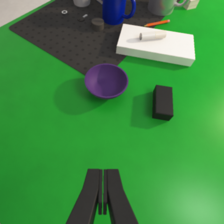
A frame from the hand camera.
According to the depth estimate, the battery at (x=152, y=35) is 391 mm from the camera.
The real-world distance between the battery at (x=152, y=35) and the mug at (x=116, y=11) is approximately 133 mm.
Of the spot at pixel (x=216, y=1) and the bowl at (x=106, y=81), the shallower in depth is the bowl at (x=106, y=81).
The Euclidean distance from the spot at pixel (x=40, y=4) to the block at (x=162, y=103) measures 2096 mm.
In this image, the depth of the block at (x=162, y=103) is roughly 313 mm.
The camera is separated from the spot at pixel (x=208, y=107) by 347 mm.
